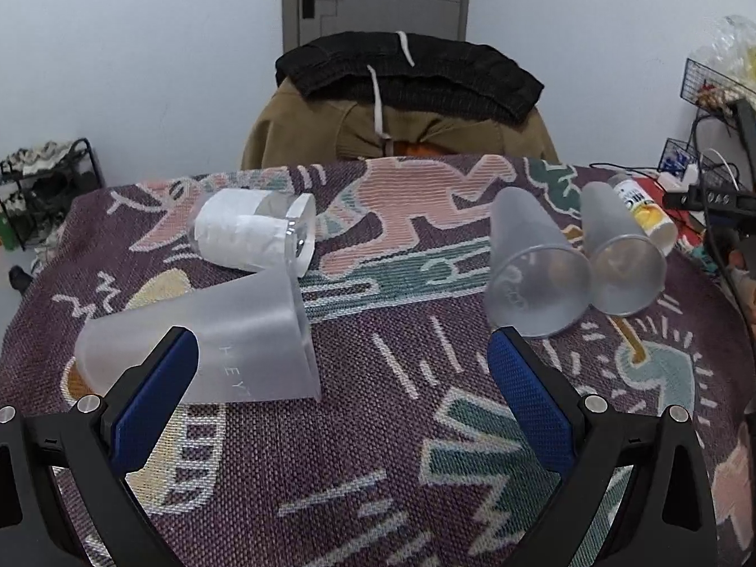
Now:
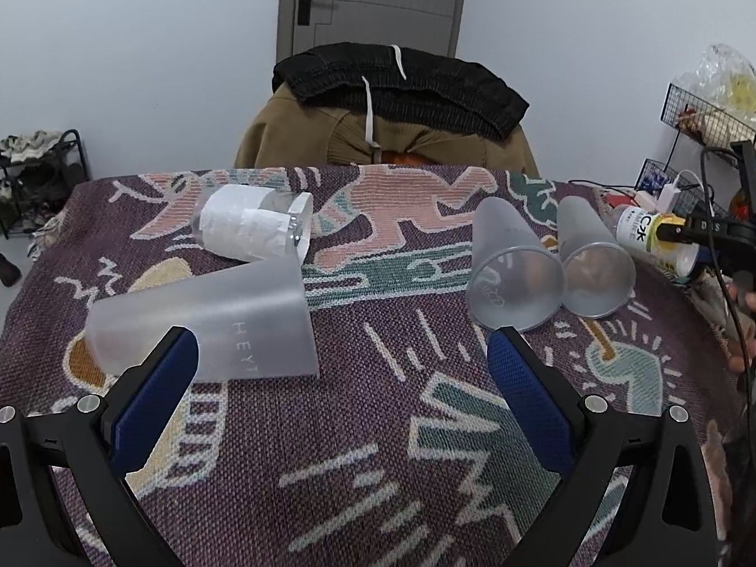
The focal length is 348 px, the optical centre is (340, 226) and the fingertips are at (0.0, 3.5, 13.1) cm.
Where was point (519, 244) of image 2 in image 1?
[542, 241]
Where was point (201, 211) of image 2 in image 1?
[195, 219]
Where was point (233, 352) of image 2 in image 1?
[225, 376]
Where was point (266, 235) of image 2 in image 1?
[263, 242]
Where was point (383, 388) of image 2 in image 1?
[393, 407]
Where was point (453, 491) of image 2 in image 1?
[468, 519]
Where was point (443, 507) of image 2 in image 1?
[456, 537]
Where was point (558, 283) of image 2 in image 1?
[584, 280]
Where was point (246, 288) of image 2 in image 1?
[239, 303]
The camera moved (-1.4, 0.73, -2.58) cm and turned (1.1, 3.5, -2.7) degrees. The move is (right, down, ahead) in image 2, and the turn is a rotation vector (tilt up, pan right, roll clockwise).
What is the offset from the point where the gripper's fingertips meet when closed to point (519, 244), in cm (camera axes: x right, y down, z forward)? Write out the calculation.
Match in image 1: (542, 241)
Lens distortion: too large to triangulate
Depth by eye: about 23.6 cm
Right of the camera: about 13.4 cm
Down from the camera: about 1.3 cm
From the fingertips = (right, down, depth) - fingertips = (13.4, 1.3, 23.6) - (0.0, 3.5, 13.1) = (13.4, -2.2, 10.5) cm
Would the fingertips close on that exact spot? no
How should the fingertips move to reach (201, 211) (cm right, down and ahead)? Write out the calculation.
Match in image 1: (195, 219)
Lens distortion: small
Corrected for the turn = (195, 219) rotated by (-1.1, -3.5, 2.7) degrees = (170, 218)
Shift in x = 170 - 201 = -31 px
Pixels from centre = 170 - 340 = -170 px
Depth = (focal length * move right - pixels from centre * move ahead) / shift = (348 * (-1.4) - (-170) * (-2.58)) / (-31) = (-487.2 - 438.6) / (-31) = -925.8 / (-31) = 29.9 cm
Right of the camera: about -12.7 cm
Down from the camera: about -1.4 cm
From the fingertips = (right, down, depth) - fingertips = (-12.7, -1.4, 29.9) - (0.0, 3.5, 13.1) = (-12.7, -4.9, 16.8) cm
Would the fingertips close on that exact spot? no
